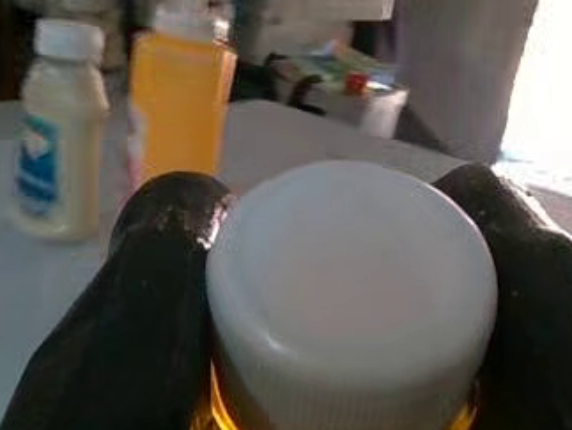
Q: What is the distance between the camera and point column 50, row 353 in m? Reply in plain English.
A: Its depth is about 0.063 m.
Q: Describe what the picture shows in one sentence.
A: Two dark gripper fingers hold the sides of a large white lid on a container, with a pale bottle and an orange one standing behind it on a light-coloured table.
Q: how far is the white cap at pixel column 349, row 307 from point column 556, row 255 in real life
Report lengths in m. Reply in plain English.
A: It's about 0.023 m.
Q: Ranking the white cap at pixel column 349, row 307 and point column 34, row 174 by distance from the camera, which comes out farther? Reply in plain English.
A: It's point column 34, row 174.
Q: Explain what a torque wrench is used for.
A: It is used to tighten bolts or nuts to a specific torque.
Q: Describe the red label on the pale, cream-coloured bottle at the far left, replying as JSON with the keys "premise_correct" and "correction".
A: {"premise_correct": false, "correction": "The label on the pale bottle at the far left is blue and white, not red."}
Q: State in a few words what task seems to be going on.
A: Gripping or turning a bottle's lid
